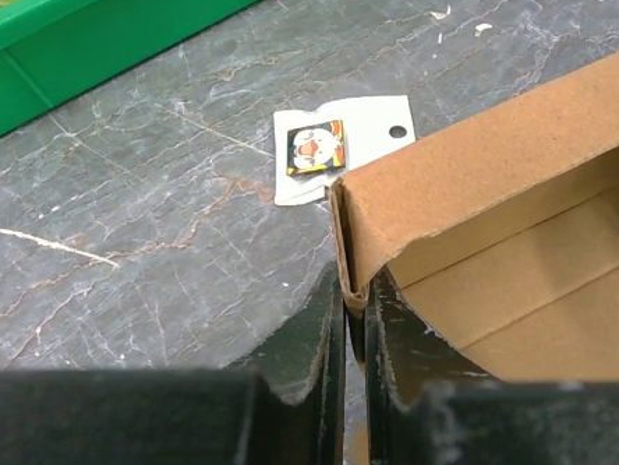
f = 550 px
(1) Which has more distance from the camera: the spot at column 529, row 289 or the spot at column 367, row 16?
Solution: the spot at column 367, row 16
(2) Does the spot at column 254, row 279 appear deeper in the image than the spot at column 527, row 367? Yes or no?
Solution: yes
(3) how far between the spot at column 505, row 80 and the spot at column 529, row 289
Roughly is fine.
Solution: 116 millimeters
(4) Estimate how far from the lens the spot at column 215, row 197 is. Roughly is fine.
Solution: 251 millimeters
(5) Please give distance of the spot at column 254, row 279 from the spot at column 215, row 197. Roughly is fine.
Solution: 47 millimeters
(6) is the spot at column 505, row 80 closer than 100 millimeters to the camera
Yes or no?
Solution: no
(7) Could you estimate how far the spot at column 285, row 66 is from the camera? Roughly is fine.
Solution: 284 millimeters
